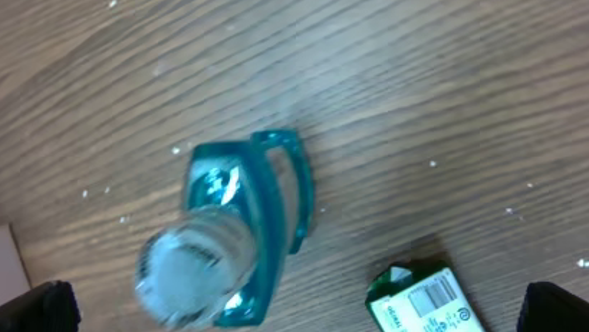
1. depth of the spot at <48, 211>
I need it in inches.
It's 13.4 in away.
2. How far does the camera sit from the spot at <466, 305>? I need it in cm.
Roughly 27.6 cm.
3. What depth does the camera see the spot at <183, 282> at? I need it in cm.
That's 13.8 cm.
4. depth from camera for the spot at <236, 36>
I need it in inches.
Around 11.9 in.
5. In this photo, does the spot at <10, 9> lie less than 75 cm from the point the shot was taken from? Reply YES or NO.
YES.
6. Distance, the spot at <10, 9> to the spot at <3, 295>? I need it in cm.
About 20.1 cm.
